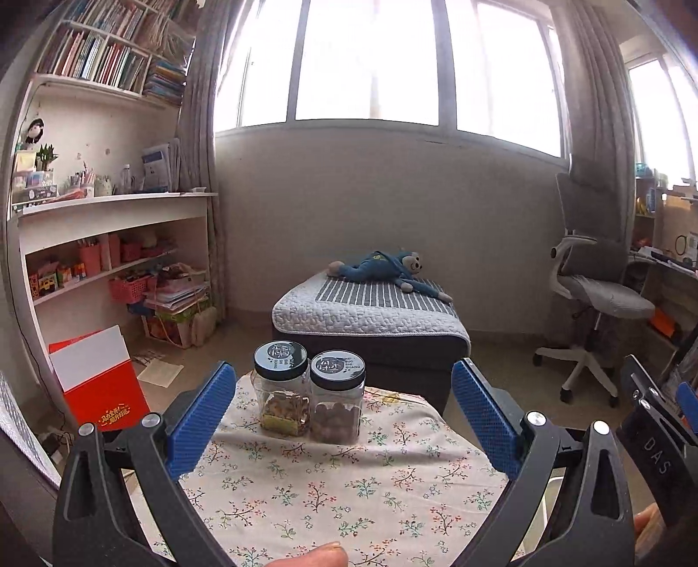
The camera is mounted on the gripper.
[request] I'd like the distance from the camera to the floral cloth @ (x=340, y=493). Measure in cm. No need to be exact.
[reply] roughly 33 centimetres
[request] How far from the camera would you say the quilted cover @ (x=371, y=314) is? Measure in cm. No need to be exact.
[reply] roughly 73 centimetres
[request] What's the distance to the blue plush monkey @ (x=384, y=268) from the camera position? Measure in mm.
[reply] roughly 985 millimetres
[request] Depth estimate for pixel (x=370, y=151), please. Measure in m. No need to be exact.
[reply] roughly 1.13 metres
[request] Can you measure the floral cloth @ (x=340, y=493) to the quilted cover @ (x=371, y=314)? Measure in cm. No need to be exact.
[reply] roughly 47 centimetres
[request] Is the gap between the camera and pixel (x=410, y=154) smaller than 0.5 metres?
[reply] no
